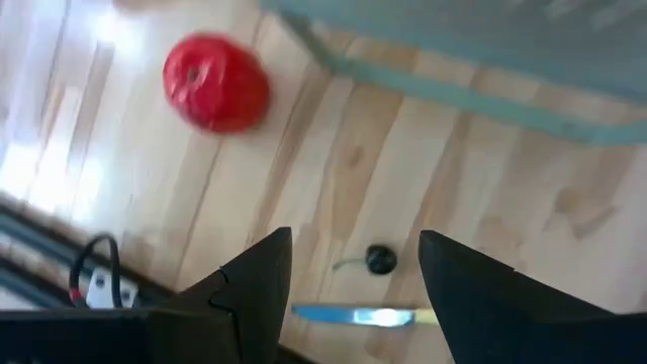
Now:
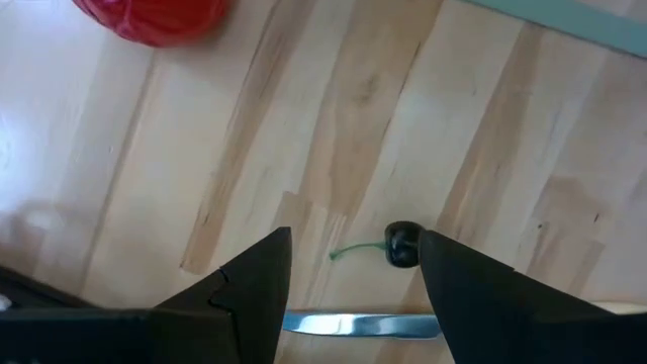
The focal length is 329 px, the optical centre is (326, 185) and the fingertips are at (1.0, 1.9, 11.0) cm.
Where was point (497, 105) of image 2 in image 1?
[443, 166]
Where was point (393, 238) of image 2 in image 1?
[371, 255]
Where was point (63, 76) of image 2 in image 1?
[167, 151]
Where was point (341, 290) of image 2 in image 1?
[340, 290]
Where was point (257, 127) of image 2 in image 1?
[284, 181]
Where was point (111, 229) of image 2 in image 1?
[193, 246]
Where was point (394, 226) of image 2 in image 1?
[371, 248]
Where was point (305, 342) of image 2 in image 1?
[317, 328]
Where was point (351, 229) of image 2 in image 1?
[346, 249]
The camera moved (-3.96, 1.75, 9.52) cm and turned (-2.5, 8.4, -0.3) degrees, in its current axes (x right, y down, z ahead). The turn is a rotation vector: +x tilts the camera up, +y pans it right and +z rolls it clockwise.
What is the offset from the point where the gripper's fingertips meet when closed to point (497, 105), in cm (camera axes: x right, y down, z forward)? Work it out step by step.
In image 1: (443, 166)
Lens distortion: small
Corrected for the turn = (443, 166) rotated by (2.5, -8.4, 0.3) degrees = (391, 153)
Disparity in x = 391 − 497 = -106 px
Pixels from centre = 391 − 326 = 65 px
Depth = (focal length × move right − pixels from centre × move ahead) / disparity = (329 × (-3.96) − 65 × 9.52) / (-106) = (-1302.84 − 618.8) / (-106) = -1921.64 / (-106) = 18.1 cm
Right of the camera = (x − centre x) × depth / focal length = (497 − 326) × 18.1 / 329 = 9.4 cm
Down from the camera = (y − centre y) × depth / focal length = (105 − 185) × 18.1 / 329 = -4.4 cm
Offset = (right, down, depth) − fingertips = (9.4, -4.4, 18.1) − (1.0, 1.9, 11.0) = (8.4, -6.3, 7.1) cm
If I closed now, would that point be between the fingertips? no
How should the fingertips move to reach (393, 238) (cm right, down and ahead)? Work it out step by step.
In image 1: (371, 255)
Lens distortion: small
Corrected for the turn = (371, 255) rotated by (2.5, -8.4, 0.3) degrees = (322, 240)
Disparity in x = 322 − 393 = -71 px
Pixels from centre = 322 − 326 = -4 px
Depth = (focal length × move right − pixels from centre × move ahead) / disparity = (329 × (-3.96) − (-4) × 9.52) / (-71) = (-1302.84 − (-38.08)) / (-71) = -1264.76 / (-71) = 17.8 cm
Right of the camera = (x − centre x) × depth / focal length = (393 − 326) × 17.8 / 329 = 3.6 cm
Down from the camera = (y − centre y) × depth / focal length = (238 − 185) × 17.8 / 329 = 2.9 cm
Offset = (right, down, depth) − fingertips = (3.6, 2.9, 17.8) − (1.0, 1.9, 11.0) = (2.6, 1.0, 6.8) cm
If I closed now, would that point be between the fingertips? no
